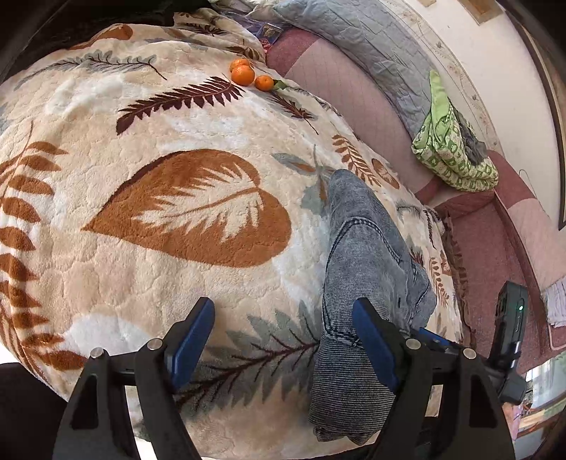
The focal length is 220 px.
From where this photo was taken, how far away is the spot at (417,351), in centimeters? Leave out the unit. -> 6.5
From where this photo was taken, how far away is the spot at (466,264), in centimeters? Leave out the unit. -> 61.3
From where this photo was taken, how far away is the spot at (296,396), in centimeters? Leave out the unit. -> 12.8
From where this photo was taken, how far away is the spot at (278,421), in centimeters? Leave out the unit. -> 11.3
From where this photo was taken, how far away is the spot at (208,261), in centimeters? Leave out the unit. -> 13.2
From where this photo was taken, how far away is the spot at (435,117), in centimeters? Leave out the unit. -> 46.0
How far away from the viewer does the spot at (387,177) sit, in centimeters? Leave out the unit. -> 52.5
